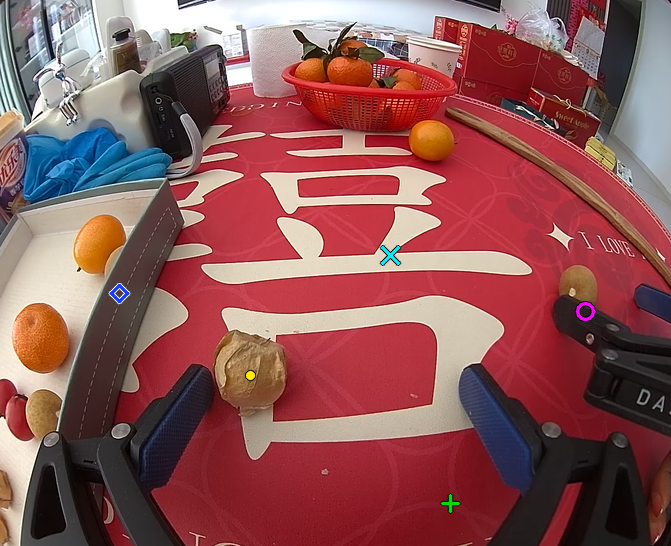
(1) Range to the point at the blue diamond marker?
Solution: I'd estimate 10.4 centimeters.
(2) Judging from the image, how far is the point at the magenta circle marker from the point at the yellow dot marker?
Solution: About 14.7 centimeters apart.
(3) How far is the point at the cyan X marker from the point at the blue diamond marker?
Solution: roughly 13.5 centimeters
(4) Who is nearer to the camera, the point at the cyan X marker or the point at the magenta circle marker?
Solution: It looks like the point at the magenta circle marker is nearer.
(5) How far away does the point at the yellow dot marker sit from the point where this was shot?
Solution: Looks like 9.0 centimeters.
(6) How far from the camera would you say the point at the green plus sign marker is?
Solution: Roughly 7.8 centimeters.
